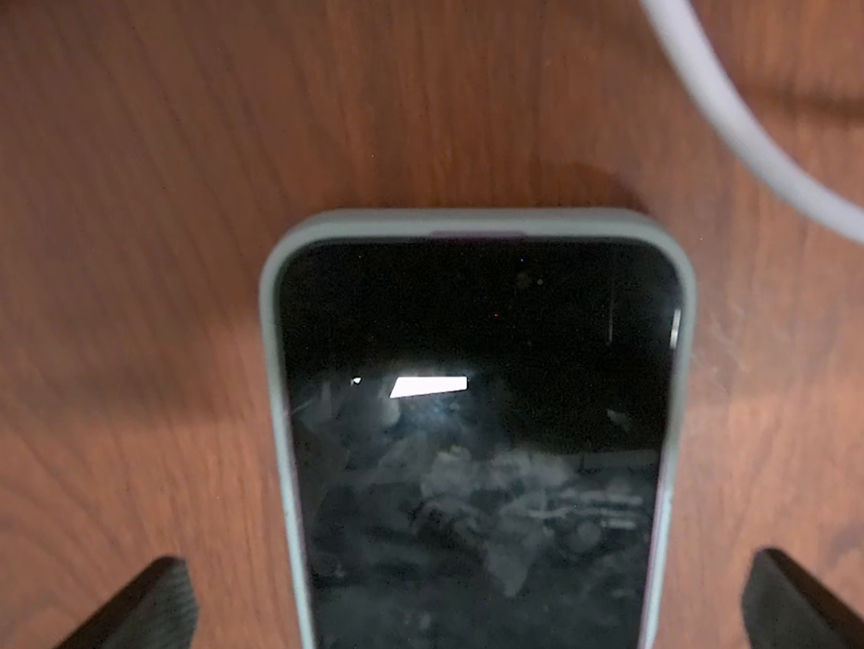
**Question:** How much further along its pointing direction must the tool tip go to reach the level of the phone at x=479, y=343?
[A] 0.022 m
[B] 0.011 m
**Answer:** A

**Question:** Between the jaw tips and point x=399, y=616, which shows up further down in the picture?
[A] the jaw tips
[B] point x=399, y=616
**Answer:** B

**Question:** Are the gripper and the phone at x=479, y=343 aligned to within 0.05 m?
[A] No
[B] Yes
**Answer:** B

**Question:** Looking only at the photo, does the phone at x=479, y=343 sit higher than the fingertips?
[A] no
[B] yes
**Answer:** B

